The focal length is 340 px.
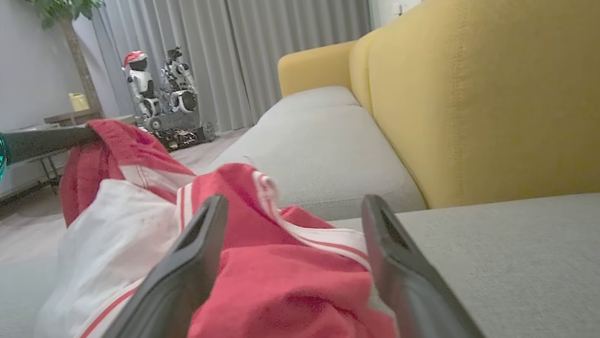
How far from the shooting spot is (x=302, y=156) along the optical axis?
0.824 metres

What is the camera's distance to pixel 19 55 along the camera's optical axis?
8.949ft

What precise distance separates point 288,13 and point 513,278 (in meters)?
3.679

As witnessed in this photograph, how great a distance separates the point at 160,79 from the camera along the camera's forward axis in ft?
12.076

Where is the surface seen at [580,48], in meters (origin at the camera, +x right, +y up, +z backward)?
(0.384, 0.165, -0.470)

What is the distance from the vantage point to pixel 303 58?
2.825 metres

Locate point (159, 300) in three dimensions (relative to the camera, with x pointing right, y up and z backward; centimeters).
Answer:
(-3.0, -2.8, -7.0)

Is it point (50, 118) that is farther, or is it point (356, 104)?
point (50, 118)

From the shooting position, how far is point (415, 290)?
0.242ft

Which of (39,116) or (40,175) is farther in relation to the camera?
(39,116)

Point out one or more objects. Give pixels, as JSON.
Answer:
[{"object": "garment", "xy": [275, 316]}]

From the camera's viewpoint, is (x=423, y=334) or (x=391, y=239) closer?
(x=423, y=334)

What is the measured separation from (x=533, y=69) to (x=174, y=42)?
3.824 meters

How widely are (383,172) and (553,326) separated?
1.594ft

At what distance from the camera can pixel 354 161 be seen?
770 millimetres

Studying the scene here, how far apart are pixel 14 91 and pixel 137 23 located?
1484mm

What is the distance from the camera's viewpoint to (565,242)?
0.324 metres

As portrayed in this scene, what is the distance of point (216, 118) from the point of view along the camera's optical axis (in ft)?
12.757
